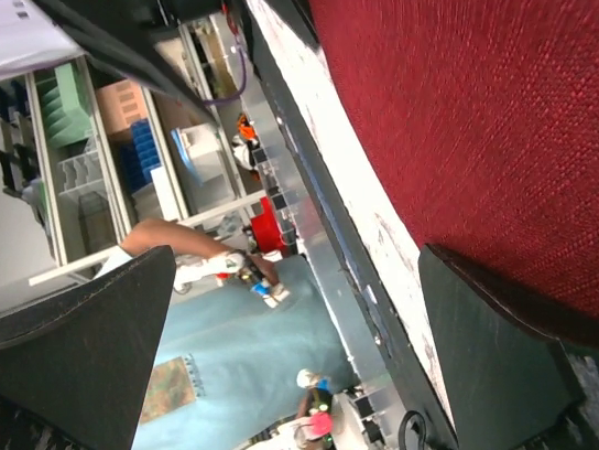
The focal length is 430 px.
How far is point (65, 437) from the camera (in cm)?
8.5
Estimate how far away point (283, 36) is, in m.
0.300
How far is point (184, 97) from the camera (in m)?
0.182
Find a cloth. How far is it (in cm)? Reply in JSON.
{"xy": [244, 350], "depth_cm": 99.0}
